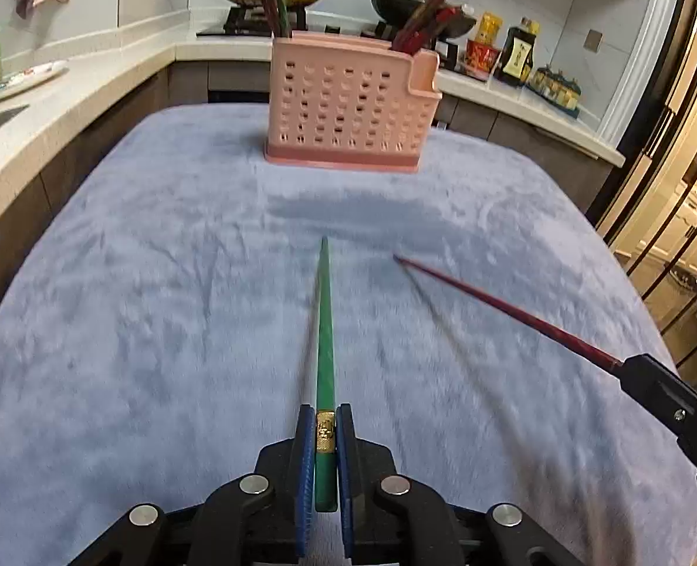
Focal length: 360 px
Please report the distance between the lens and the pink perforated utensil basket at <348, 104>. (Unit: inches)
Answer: 13.5 inches.
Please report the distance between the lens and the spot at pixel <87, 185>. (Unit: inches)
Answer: 12.1 inches.
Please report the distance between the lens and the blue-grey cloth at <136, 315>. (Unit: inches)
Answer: 8.4 inches.
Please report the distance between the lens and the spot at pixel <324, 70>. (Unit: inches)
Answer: 12.2 inches.
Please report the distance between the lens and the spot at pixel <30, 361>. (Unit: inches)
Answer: 6.6 inches.
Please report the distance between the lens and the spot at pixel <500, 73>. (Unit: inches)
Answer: 39.2 inches.
